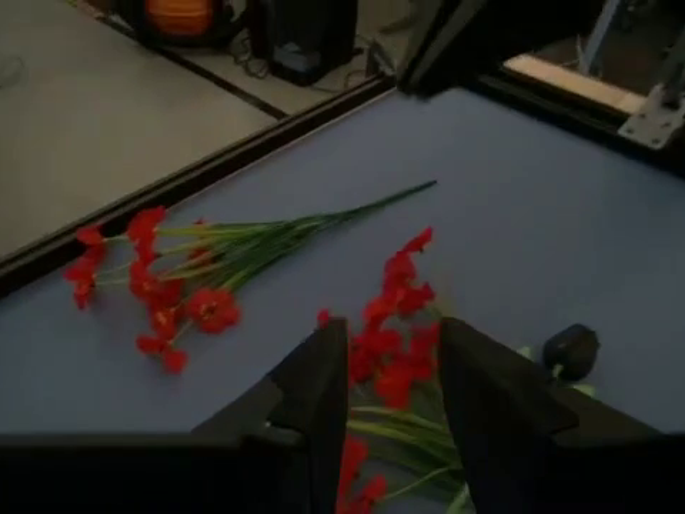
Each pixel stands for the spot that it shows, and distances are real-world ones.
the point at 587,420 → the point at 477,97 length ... 64.3 centimeters
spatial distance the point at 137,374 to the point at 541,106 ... 56.9 centimeters
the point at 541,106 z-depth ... 60.5 centimeters
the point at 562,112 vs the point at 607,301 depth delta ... 20.7 centimeters
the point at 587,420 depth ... 6.0 centimeters
